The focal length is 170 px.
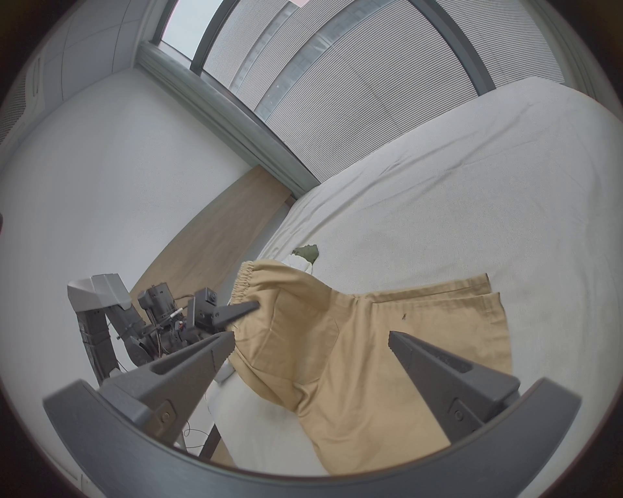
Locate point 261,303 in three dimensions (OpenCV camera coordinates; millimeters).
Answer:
(-73, 81, 238)

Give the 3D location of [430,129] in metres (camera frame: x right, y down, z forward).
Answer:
(0.536, -0.536, 0.553)

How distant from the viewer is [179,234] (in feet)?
2.749

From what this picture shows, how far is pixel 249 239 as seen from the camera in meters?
1.100

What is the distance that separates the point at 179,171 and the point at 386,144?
1.372 m

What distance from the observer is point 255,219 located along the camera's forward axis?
116.8cm

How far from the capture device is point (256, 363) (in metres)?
0.195

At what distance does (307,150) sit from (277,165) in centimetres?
26.4

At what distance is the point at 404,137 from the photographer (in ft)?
2.343

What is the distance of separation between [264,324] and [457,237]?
13.22 inches

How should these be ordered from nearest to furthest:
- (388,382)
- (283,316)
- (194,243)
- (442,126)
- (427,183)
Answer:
(388,382) → (283,316) → (427,183) → (442,126) → (194,243)

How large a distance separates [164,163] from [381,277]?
143.7cm

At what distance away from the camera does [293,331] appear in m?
0.247

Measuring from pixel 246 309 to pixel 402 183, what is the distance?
51.6 centimetres

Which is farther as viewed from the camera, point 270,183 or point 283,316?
point 270,183

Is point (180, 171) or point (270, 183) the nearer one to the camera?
point (180, 171)

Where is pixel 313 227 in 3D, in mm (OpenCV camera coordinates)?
(11, -94, 715)

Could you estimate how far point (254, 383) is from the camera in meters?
0.181

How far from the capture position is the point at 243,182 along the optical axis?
3.898ft

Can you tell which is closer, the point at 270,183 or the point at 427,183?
the point at 427,183

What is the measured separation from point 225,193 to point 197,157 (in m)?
0.404

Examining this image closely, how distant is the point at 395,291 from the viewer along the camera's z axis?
0.834ft

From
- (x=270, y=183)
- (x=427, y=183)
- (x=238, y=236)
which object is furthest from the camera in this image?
(x=270, y=183)
